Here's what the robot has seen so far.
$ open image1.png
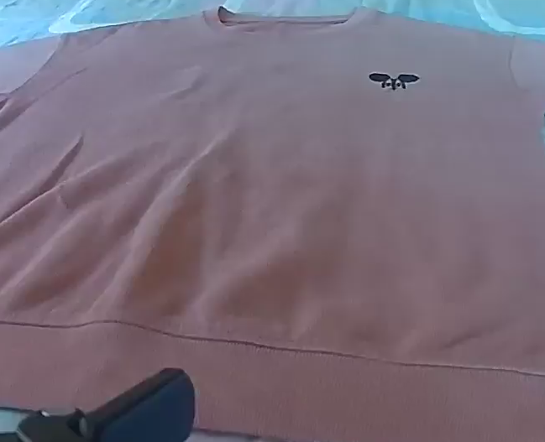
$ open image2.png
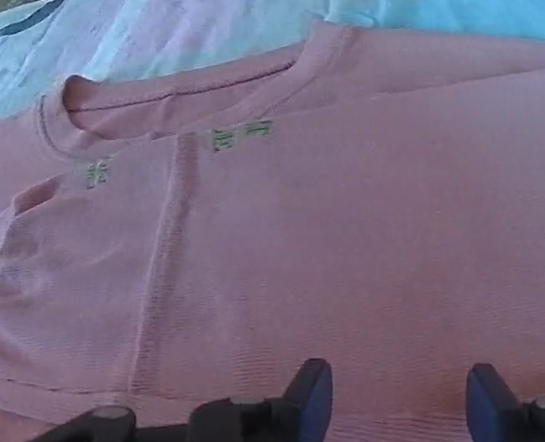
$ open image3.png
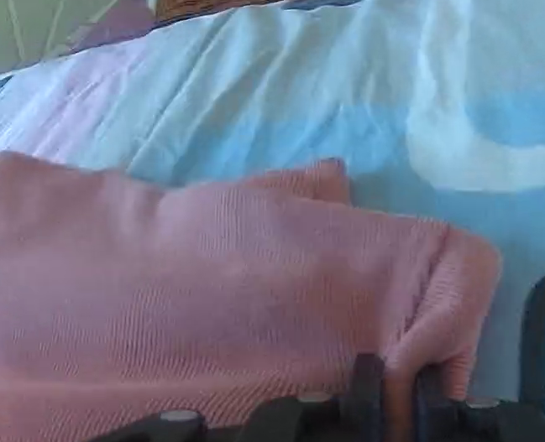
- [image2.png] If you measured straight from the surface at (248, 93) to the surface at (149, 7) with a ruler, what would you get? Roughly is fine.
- 195 millimetres
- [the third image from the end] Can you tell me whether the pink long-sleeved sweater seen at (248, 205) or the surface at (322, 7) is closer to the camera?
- the pink long-sleeved sweater seen at (248, 205)
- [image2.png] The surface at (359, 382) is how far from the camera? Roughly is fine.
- 190 millimetres
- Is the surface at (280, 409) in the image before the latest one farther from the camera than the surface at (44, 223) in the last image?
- no
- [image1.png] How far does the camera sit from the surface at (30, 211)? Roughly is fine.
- 421 millimetres
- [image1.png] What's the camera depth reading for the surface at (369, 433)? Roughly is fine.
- 265 millimetres
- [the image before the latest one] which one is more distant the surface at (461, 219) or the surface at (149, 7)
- the surface at (149, 7)
